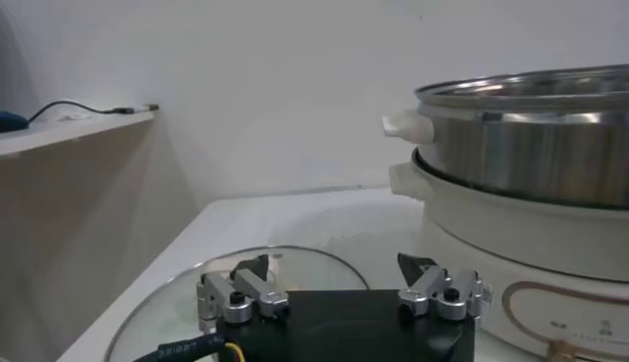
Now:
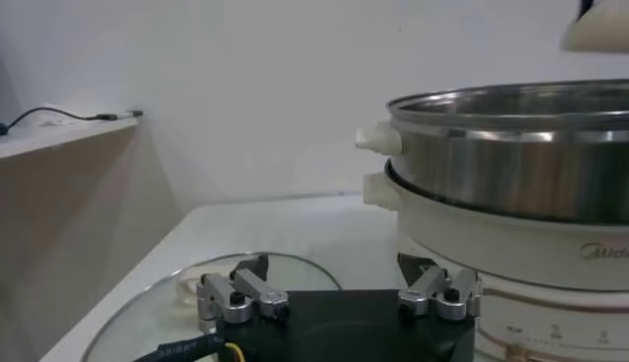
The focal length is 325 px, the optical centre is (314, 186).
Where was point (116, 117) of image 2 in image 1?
[133, 111]
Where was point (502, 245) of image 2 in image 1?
[546, 235]
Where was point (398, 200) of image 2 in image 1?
[429, 189]
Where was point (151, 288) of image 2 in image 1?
[174, 281]
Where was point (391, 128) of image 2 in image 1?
[421, 115]
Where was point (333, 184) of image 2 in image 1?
[350, 177]
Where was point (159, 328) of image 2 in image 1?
[182, 321]
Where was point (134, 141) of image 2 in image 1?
[150, 135]
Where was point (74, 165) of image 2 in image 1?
[91, 160]
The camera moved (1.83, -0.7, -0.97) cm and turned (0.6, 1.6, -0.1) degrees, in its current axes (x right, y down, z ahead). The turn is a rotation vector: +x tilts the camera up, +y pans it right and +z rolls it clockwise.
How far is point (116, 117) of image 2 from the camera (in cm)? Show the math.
Same point in image 1: (133, 111)
Lens distortion: small
Without the rotation = (133, 111) rotated by (-0.6, -1.6, 0.1) degrees = (122, 113)
Parallax in x = 122 − 116 = 6 px, too small to triangulate
Depth ≈ 68.6 cm
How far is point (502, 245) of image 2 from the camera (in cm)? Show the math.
Same point in image 1: (546, 235)
Lens distortion: small
Without the rotation = (546, 235) rotated by (-0.6, -1.6, 0.1) degrees = (533, 238)
Parallax in x = 533 − 502 = 31 px
Pixels from centre = 533 − 314 = 219 px
Depth = (focal length × move right − pixels from centre × move ahead) ÷ parallax = (325 × 1.83 − 219 × (-0.97)) ÷ 31 = (594.75 − (-212.43)) ÷ 31 = 807.18 ÷ 31 = 26.0 cm
